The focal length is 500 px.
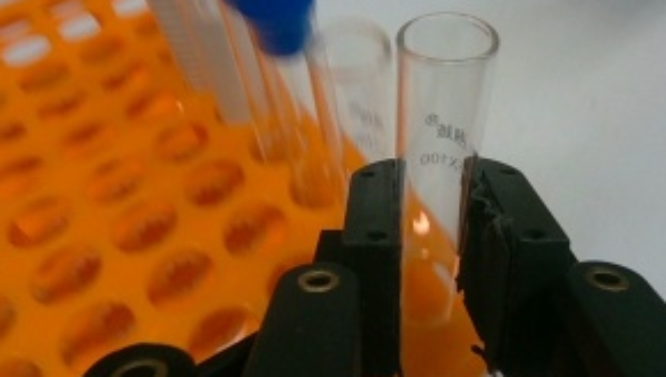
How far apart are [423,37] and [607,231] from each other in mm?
138

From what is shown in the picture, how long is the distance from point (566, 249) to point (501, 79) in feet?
0.591

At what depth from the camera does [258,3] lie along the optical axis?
0.095 metres

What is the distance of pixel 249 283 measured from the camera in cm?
13.1

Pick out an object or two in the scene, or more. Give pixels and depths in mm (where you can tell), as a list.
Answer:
- clear open glass tube [446, 97]
- rack [40, 233]: 154 mm

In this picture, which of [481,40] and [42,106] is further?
[42,106]

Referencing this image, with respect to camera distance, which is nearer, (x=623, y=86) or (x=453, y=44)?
(x=453, y=44)

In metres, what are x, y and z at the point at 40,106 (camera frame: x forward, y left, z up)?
(0.187, 0.103, 0.029)

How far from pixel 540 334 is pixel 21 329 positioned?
0.123 metres

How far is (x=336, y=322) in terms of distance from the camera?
0.210 ft

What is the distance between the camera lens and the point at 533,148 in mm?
207

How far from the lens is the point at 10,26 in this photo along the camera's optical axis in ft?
0.743

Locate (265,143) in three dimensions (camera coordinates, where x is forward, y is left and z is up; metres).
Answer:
(0.153, 0.020, 0.013)

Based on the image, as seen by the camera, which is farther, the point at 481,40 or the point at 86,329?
the point at 86,329

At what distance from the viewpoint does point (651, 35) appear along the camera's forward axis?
242 millimetres

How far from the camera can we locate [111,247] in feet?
0.470

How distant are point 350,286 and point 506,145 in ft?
0.524

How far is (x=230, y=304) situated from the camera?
12.8cm
